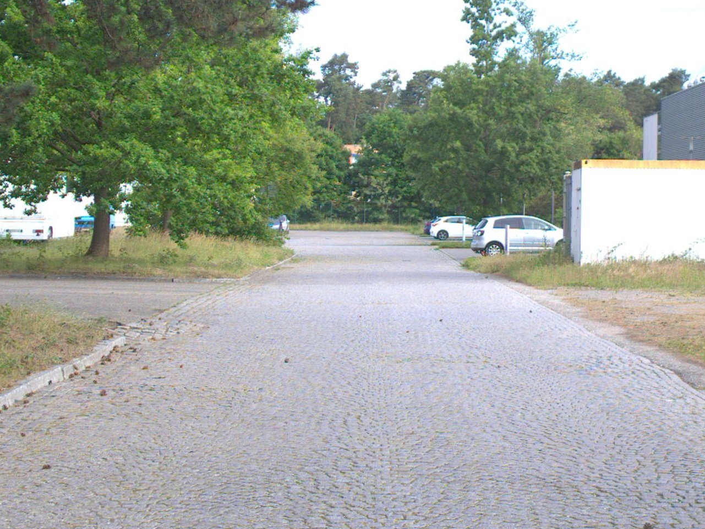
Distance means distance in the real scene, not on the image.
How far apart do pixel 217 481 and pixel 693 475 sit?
2.88m

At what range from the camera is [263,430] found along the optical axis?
13.5m

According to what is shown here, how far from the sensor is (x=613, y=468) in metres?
11.6

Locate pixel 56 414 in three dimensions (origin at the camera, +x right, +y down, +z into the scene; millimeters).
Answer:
(-2321, 1167, 14813)

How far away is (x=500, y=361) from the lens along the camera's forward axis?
2009 centimetres

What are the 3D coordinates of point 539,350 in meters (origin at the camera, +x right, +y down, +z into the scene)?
(2.13, 0.98, 21.54)

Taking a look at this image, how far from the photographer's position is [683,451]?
41.4 feet

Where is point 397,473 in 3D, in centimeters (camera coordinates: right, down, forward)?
(27, 123, 1124)

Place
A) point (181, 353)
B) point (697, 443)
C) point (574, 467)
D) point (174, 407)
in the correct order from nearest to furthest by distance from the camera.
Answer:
point (574, 467), point (697, 443), point (174, 407), point (181, 353)

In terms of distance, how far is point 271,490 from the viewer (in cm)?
1062

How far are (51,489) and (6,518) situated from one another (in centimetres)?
100

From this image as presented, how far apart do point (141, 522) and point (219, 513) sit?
44 cm

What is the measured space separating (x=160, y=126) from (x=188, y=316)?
14356 millimetres

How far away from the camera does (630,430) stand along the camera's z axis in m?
13.7

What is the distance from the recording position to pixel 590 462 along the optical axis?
11.9 meters

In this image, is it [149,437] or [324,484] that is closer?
[324,484]

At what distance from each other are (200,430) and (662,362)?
765cm

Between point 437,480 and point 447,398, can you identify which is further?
point 447,398

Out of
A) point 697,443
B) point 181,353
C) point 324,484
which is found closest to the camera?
point 324,484

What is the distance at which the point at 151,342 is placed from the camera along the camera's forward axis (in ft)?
75.1

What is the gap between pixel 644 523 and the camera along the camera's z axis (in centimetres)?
956

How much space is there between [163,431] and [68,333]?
701 cm

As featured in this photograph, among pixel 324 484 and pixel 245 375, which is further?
pixel 245 375
